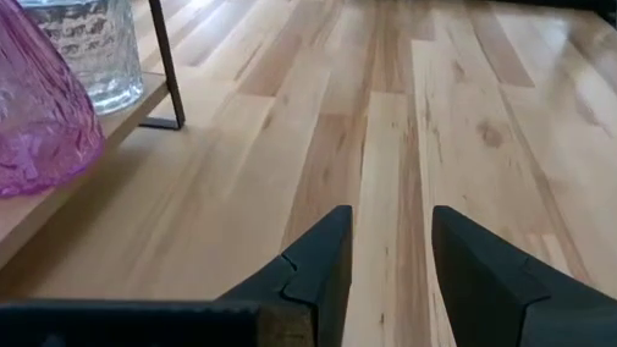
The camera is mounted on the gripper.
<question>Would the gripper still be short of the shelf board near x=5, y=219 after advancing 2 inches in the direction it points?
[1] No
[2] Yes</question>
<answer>[2]</answer>
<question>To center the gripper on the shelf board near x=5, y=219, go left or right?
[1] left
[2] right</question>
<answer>[1]</answer>
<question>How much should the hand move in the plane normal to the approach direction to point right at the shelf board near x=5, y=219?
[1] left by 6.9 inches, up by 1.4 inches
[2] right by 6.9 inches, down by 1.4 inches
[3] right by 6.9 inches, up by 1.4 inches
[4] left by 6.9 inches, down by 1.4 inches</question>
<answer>[4]</answer>
